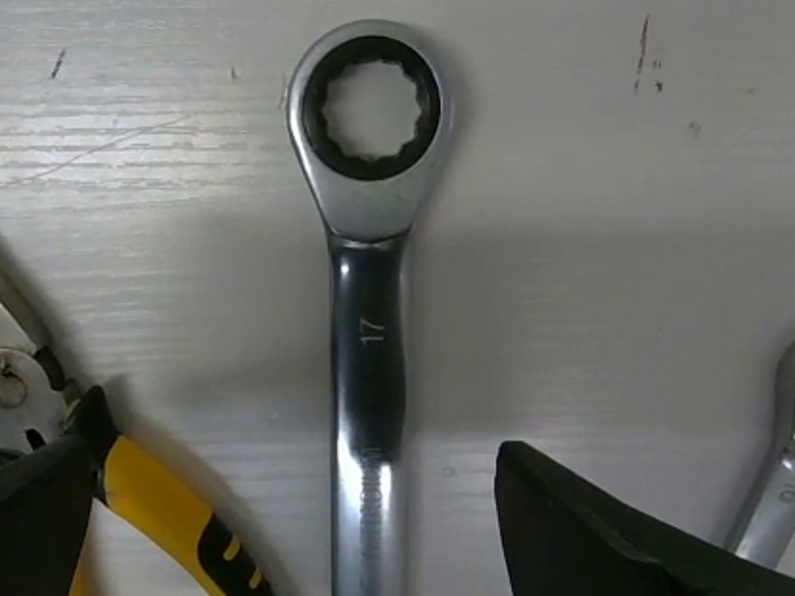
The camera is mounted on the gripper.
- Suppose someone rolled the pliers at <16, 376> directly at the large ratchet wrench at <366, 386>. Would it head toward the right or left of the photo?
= right
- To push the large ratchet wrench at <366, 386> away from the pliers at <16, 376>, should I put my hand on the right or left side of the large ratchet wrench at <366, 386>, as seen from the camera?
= left
